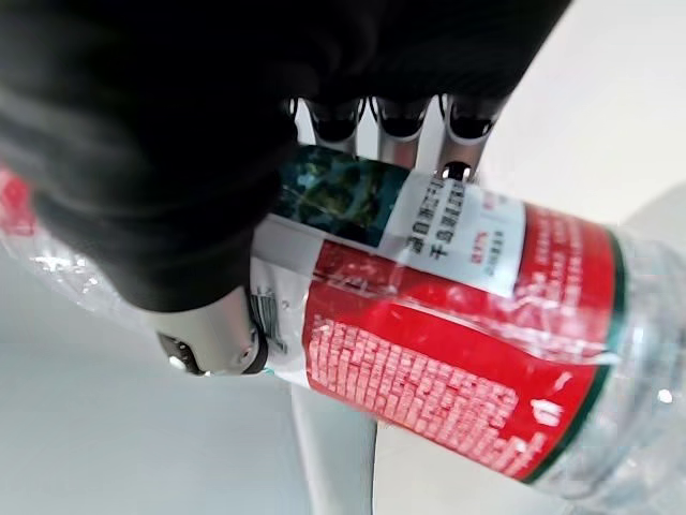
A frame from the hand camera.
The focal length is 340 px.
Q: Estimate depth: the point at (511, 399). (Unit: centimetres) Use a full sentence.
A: The depth of the point at (511, 399) is 7.0 cm.
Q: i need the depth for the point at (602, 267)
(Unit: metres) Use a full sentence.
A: The point at (602, 267) is at a depth of 0.071 m.
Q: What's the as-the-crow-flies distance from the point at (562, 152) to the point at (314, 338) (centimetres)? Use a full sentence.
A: Measured point to point, the point at (562, 152) and the point at (314, 338) are 30.2 cm apart.
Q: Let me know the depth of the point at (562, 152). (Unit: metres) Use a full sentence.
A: The camera is separated from the point at (562, 152) by 0.279 m.
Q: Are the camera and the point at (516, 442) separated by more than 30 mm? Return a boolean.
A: true
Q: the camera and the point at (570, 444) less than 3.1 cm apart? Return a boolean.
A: false
